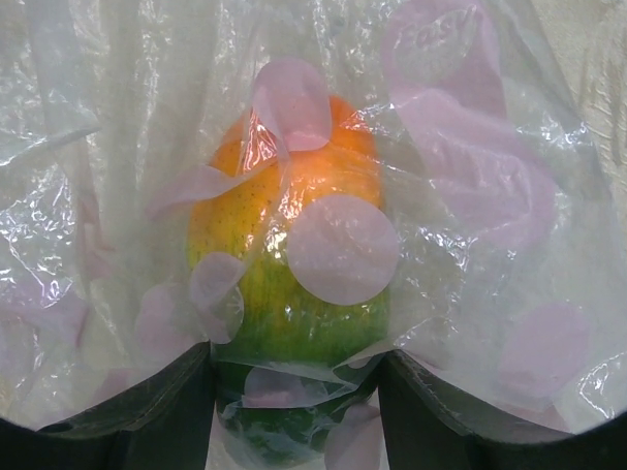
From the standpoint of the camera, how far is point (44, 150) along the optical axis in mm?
155

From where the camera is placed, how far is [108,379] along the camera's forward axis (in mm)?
167

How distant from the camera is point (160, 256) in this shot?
16.4cm

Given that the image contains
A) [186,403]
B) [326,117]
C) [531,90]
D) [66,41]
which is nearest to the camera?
[186,403]

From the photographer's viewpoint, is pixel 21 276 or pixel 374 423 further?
pixel 21 276

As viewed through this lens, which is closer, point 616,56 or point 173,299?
point 173,299

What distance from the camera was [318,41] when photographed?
16.2 centimetres

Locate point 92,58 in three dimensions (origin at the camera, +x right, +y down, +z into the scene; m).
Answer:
(-0.077, -0.062, 0.155)

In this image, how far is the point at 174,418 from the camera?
88 millimetres

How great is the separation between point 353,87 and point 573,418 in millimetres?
167

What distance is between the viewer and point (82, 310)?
16.3 centimetres

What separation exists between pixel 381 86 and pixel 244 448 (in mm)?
132

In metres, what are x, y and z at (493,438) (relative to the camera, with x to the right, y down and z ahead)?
(0.025, 0.029, 0.063)

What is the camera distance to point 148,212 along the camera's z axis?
163mm

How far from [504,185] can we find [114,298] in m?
0.156

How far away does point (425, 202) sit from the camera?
6.78 inches

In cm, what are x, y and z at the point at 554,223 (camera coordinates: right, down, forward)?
(9.9, -0.5, 18.5)

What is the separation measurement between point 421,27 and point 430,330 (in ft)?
0.381

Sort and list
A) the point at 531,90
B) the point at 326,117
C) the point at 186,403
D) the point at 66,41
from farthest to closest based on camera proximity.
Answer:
1. the point at 531,90
2. the point at 66,41
3. the point at 326,117
4. the point at 186,403

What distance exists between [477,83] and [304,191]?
0.339 ft

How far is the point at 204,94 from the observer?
16.1 cm

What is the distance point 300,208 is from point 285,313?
0.026 metres

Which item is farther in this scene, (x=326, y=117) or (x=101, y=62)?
(x=101, y=62)
